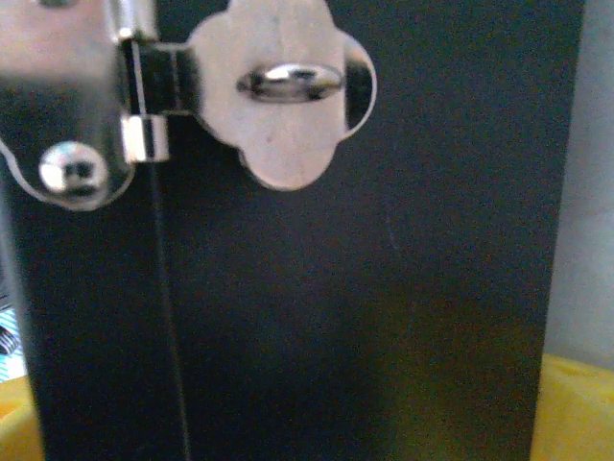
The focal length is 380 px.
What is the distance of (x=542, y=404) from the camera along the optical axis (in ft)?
0.252

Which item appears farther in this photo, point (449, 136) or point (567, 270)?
point (567, 270)

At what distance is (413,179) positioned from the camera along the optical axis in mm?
63

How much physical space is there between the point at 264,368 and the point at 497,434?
56mm

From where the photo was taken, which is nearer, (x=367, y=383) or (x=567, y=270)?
(x=367, y=383)

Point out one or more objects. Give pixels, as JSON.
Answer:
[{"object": "metal hasp", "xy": [288, 106]}]

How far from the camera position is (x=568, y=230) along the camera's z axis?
88 mm

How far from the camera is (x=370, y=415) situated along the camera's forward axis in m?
0.071

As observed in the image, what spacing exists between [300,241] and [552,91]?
0.054 metres

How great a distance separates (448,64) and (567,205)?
5.1 centimetres

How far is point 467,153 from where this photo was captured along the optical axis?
65mm

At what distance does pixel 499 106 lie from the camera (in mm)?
66

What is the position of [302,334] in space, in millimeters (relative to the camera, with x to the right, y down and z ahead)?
(0, 17, 64)

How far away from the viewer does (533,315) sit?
0.077m

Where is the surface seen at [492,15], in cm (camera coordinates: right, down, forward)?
(3.2, -3.6, 6.3)

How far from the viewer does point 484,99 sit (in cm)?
6.4

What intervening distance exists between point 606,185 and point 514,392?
49mm
